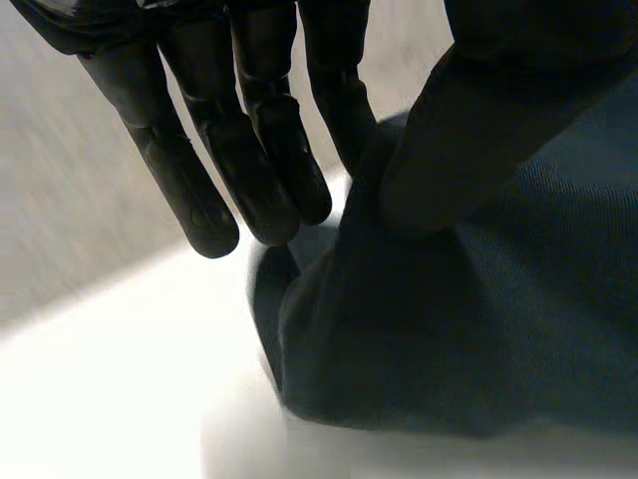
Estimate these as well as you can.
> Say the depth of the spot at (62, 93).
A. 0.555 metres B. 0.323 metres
A
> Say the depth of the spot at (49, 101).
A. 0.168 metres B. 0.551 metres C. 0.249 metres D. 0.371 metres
B
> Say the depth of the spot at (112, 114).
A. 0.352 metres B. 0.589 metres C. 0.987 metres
B
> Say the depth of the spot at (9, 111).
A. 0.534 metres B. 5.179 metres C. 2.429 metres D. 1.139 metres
A
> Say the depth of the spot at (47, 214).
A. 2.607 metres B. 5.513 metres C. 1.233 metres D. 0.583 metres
D
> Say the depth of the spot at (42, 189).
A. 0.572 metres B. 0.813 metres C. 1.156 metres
A
